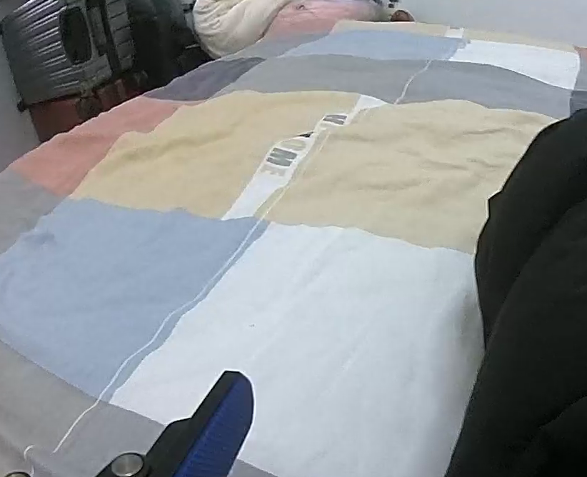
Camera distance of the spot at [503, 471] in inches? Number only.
3.4
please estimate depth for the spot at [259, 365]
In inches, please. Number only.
8.3
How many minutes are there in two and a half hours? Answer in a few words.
150 minutes
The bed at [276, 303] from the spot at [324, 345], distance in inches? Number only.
1.6
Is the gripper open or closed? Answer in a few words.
Can't tell, only one finger clearly shows
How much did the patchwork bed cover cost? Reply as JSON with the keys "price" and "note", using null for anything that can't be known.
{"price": null, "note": "The photo doesn't show what the bed cover cost."}
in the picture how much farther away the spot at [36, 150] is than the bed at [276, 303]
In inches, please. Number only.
10.5
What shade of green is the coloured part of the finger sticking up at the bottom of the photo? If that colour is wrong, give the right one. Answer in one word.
Blue
